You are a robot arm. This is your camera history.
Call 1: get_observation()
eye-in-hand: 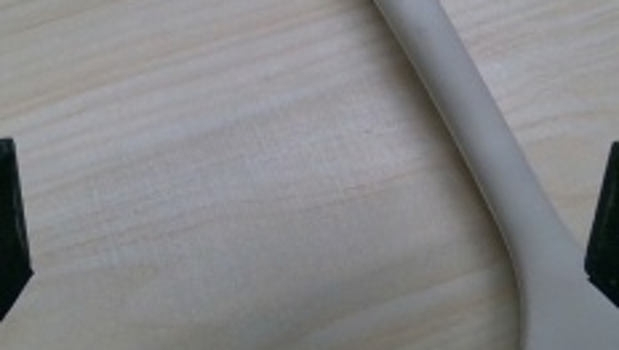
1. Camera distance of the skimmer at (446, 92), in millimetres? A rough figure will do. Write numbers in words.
One hundred forty-eight millimetres.
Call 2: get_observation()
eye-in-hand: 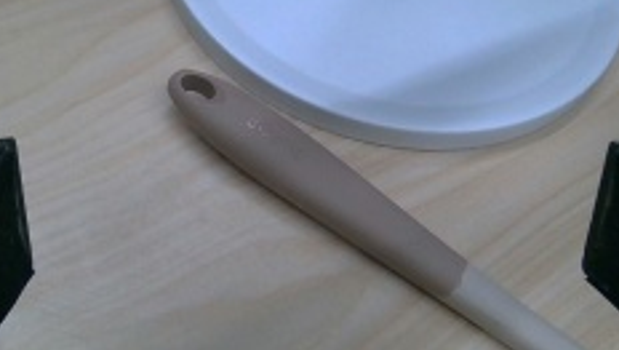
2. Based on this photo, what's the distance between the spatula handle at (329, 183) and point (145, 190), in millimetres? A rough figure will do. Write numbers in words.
Sixty-three millimetres.
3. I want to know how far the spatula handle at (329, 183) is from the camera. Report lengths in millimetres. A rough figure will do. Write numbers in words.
One hundred ninety-three millimetres.
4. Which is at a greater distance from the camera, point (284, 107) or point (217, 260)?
Point (284, 107).
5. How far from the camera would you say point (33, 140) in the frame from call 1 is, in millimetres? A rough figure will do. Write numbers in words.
One hundred sixty-four millimetres.
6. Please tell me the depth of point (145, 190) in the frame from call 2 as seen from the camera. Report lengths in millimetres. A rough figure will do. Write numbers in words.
One hundred ninety-six millimetres.
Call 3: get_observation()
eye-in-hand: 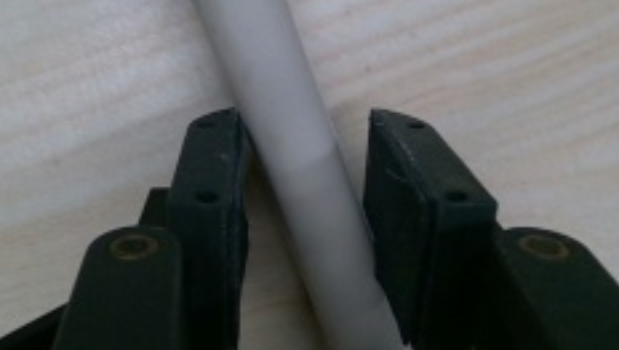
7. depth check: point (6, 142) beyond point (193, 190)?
Yes.
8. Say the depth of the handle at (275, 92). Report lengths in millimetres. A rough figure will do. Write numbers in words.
Ninety millimetres.
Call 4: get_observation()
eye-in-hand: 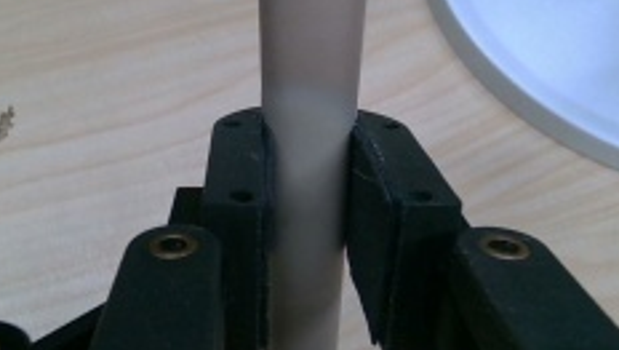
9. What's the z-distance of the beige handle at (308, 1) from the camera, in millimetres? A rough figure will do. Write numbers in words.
Eighty-two millimetres.
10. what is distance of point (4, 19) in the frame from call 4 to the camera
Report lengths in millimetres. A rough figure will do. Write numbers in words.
Two hundred twenty-nine millimetres.
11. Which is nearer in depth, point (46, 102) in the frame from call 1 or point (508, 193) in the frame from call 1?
Point (508, 193) in the frame from call 1.
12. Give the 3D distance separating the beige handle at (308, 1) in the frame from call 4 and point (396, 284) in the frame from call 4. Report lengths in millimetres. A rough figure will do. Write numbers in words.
Forty-two millimetres.
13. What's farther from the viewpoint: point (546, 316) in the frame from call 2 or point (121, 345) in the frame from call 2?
Point (546, 316) in the frame from call 2.
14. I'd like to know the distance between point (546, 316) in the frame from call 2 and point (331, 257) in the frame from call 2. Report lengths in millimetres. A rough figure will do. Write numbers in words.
Seventy-three millimetres.
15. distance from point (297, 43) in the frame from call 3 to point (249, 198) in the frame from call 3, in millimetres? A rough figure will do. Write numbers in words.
Thirty-two millimetres.
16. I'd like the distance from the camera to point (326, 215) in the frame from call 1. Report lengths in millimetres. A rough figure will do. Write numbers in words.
One hundred fifty-five millimetres.
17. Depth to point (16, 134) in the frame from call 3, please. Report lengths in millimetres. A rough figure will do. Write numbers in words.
One hundred ten millimetres.
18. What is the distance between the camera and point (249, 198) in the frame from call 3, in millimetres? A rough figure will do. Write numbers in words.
One hundred nine millimetres.
